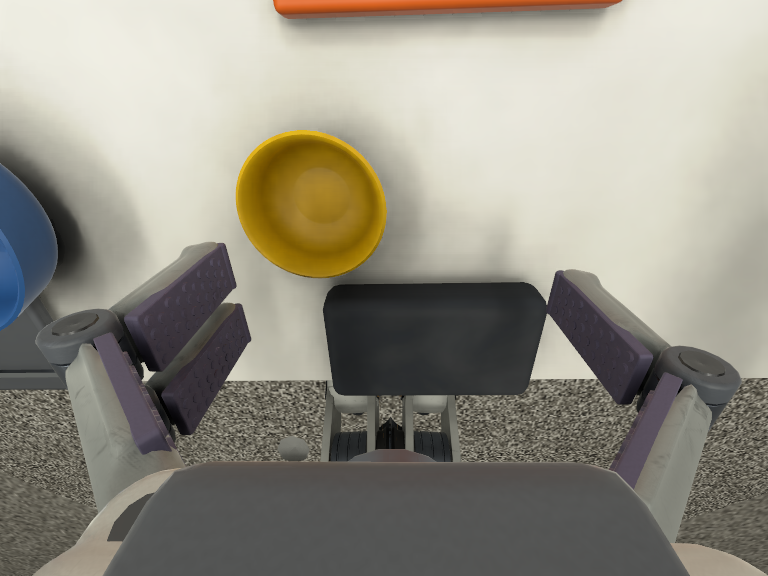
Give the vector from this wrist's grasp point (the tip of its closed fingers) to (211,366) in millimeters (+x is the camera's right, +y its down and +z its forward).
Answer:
(-61, 25, -19)

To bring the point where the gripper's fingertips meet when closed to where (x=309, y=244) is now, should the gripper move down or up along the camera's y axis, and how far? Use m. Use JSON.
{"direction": "up", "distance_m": 0.024}

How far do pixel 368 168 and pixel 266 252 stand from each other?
0.060 meters

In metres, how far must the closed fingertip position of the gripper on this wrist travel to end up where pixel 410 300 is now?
0.046

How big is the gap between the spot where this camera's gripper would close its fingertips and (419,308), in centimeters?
4.6

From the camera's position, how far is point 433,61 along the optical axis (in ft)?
0.474

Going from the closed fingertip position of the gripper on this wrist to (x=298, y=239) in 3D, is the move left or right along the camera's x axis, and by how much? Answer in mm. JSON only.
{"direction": "left", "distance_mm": 47}

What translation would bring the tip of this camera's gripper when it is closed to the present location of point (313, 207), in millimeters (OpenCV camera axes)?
(-39, -42, 37)

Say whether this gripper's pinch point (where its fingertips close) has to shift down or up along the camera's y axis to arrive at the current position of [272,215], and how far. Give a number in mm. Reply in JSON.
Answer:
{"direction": "up", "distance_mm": 37}

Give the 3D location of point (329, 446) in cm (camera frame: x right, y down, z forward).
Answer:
(-9.5, 27.7, 59.3)

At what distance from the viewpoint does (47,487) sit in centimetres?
192.6

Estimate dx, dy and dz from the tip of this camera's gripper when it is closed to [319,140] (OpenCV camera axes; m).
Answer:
(-0.029, -0.060, 0.001)

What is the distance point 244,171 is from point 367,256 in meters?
0.061

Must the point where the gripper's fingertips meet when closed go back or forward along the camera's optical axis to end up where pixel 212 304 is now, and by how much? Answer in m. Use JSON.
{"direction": "back", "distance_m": 0.019}

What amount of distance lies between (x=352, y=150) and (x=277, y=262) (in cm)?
6.1

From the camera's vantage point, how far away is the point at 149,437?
0.054 m

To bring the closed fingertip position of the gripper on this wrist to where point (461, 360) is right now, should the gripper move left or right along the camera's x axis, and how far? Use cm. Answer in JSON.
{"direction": "right", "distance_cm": 4.0}

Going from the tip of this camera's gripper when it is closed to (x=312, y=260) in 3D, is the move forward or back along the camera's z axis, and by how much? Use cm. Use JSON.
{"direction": "forward", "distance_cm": 3.4}

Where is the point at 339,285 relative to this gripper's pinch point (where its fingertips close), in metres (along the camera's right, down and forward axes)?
(-0.029, -0.003, 0.060)

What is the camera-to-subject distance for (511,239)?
0.184 metres
